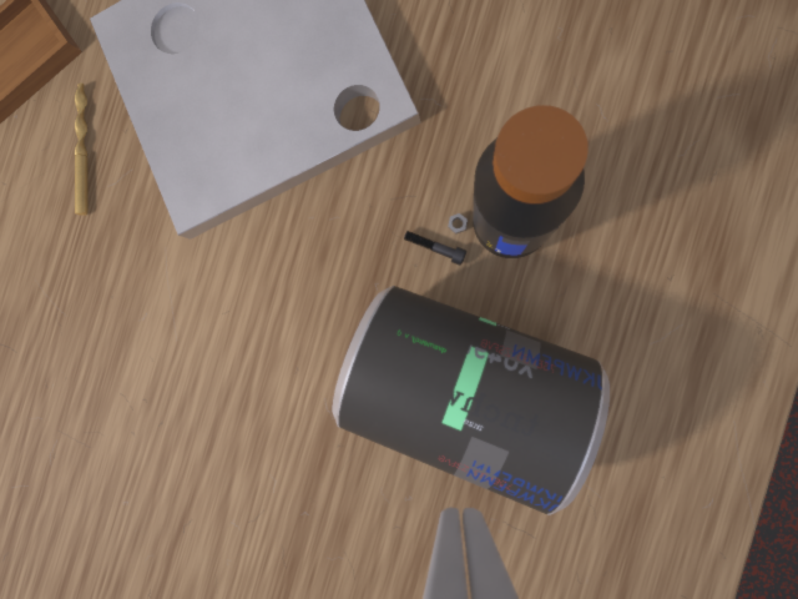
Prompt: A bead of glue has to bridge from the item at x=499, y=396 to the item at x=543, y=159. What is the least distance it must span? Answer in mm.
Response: 36

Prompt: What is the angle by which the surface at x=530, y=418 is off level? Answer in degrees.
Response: 7

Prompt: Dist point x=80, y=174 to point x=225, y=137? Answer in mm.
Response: 100

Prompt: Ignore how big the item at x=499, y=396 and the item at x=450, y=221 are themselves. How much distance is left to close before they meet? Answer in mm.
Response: 46

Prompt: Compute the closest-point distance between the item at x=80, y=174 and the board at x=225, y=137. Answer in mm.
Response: 24

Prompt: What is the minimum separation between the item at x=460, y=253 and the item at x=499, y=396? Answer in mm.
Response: 31

